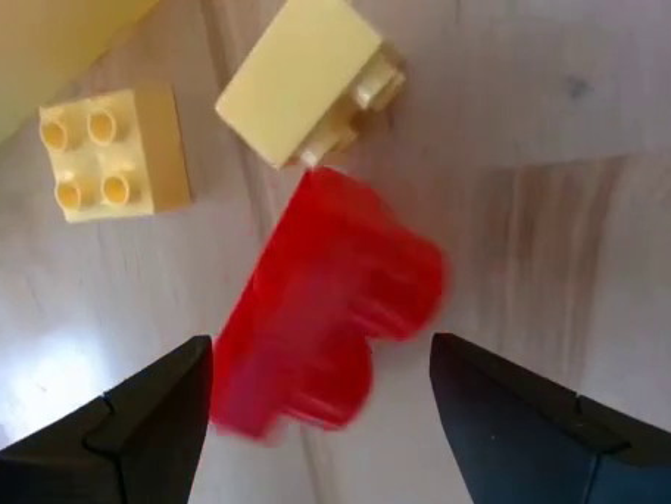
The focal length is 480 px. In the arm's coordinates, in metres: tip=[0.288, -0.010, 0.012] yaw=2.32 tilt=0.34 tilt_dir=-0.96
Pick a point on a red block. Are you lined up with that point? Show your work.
Red block: at (343, 288)
Spot straight below the gripper: (324, 352)
Gap right in the image ≈ 0.004 m
Gap up in the image ≈ 0.016 m
Image right, in the arm's axes = (cos(yaw), sin(yaw)) = (cos(2.32), sin(2.32)) = (-0.681, 0.732)
Image up, in the arm's axes = (-sin(yaw), cos(yaw)) = (-0.732, -0.681)
Move = gap right · image right + gap up · image up = 0.004 · (-0.681, 0.732) + 0.016 · (-0.732, -0.681) = (-0.014, -0.008) m
Target = tip + move = (0.288, -0.010) + (-0.014, -0.008) = (0.274, -0.018) m
Distance to move = √((-0.014)² + (-0.008)²) = 0.016 m
Lined up (within 0.02 m)? 0.016 < 0.02, so yes
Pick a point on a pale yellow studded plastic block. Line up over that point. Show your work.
Pale yellow studded plastic block: at (111, 139)
Spot straight below the gripper: (324, 352)
Gap right in the image ≈ -0.058 m
Gap up in the image ≈ 0.047 m
Image right, in the arm's axes = (cos(yaw), sin(yaw)) = (cos(2.32), sin(2.32)) = (-0.681, 0.732)
Image up, in the arm's axes = (-sin(yaw), cos(yaw)) = (-0.732, -0.681)
Move = gap right · image right + gap up · image up = -0.058 · (-0.681, 0.732) + 0.047 · (-0.732, -0.681) = (0.005, -0.074) m
Target = tip + move = (0.288, -0.010) + (0.005, -0.074) = (0.293, -0.084) m
Distance to move = √(0.005² + (-0.074)²) = 0.074 m
Lined up before the move (within 0.02 m)? 0.074 ≥ 0.02, so no
